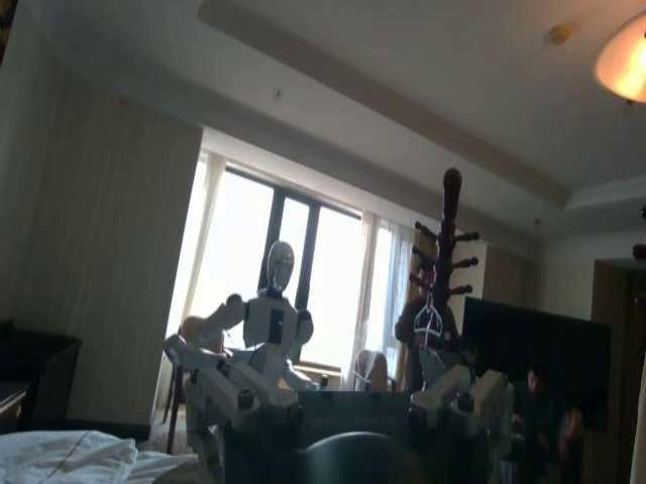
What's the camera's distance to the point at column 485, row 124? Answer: 297.8 centimeters
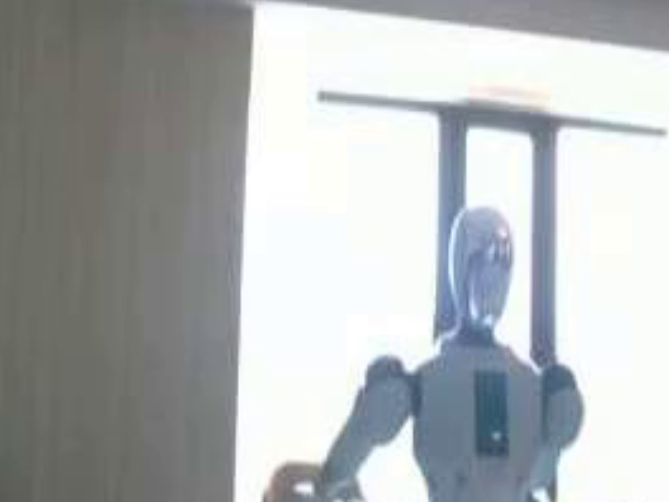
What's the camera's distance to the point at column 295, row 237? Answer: 449.0 centimeters
